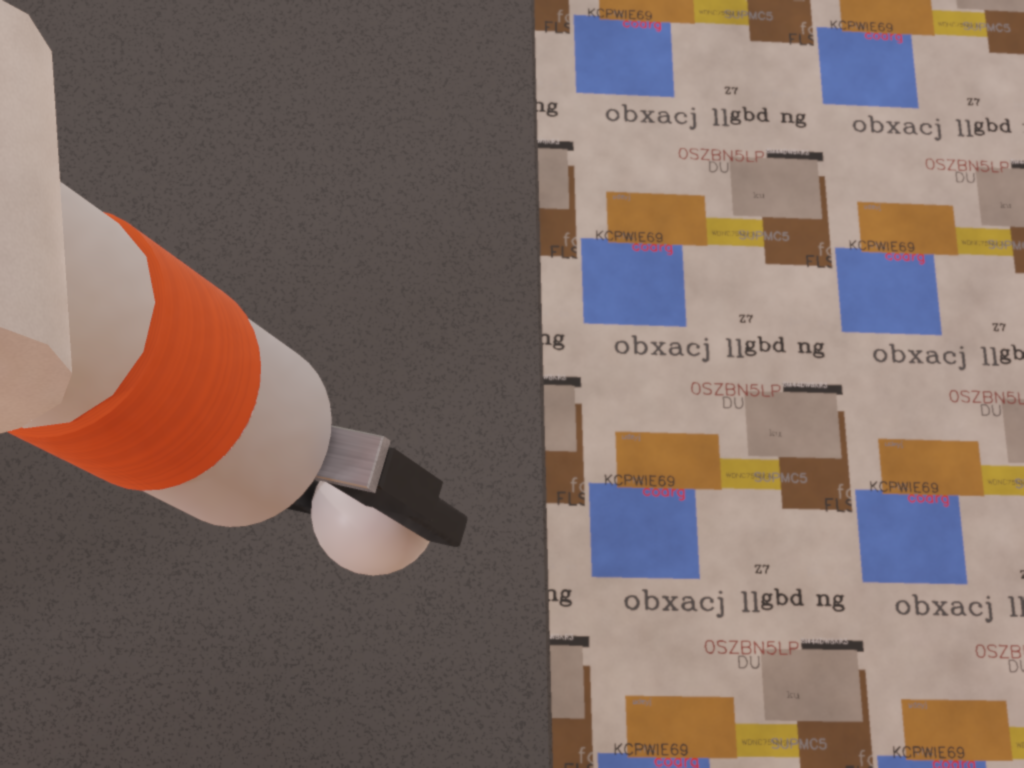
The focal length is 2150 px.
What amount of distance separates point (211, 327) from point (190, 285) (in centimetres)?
1.2

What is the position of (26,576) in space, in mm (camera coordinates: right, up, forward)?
(-200, -79, 887)

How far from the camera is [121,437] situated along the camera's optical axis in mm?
546

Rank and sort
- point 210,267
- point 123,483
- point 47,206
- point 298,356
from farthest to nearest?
point 210,267, point 298,356, point 123,483, point 47,206

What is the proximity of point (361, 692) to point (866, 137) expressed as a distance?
1072mm

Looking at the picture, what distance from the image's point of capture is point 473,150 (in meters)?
0.988

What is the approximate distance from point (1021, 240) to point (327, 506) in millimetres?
1211

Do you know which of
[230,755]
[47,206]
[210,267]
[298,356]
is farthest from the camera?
[210,267]

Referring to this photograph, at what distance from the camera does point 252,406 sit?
22.95 inches

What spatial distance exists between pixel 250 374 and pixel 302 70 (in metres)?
0.439

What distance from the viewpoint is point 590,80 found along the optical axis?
1824mm

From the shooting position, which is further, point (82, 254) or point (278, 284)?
point (278, 284)

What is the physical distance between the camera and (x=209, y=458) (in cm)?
57.9

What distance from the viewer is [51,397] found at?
482 millimetres

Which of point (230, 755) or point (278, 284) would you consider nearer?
point (230, 755)

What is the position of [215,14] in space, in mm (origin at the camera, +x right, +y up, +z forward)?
(-138, 172, 1000)

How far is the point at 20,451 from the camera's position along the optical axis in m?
0.907

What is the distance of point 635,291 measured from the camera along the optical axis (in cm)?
175.3

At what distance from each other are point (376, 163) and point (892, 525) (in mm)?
834

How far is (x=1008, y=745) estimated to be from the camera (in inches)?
64.61

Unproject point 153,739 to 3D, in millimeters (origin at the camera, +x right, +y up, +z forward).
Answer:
(-145, -143, 867)

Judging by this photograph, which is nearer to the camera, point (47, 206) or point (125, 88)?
point (47, 206)

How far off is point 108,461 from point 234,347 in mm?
45
